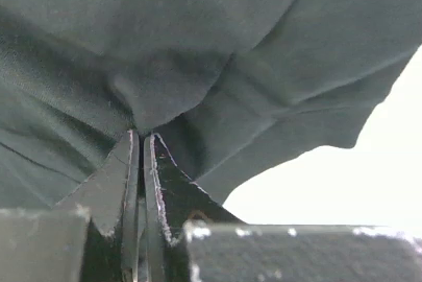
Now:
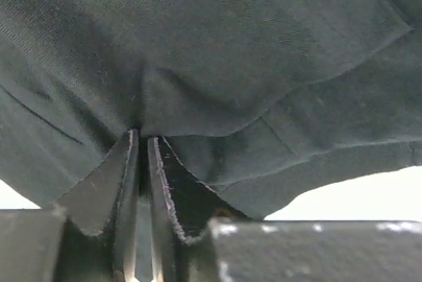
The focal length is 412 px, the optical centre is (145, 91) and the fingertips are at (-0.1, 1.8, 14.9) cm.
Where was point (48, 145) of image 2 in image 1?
[23, 174]
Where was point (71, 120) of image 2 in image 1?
[39, 148]
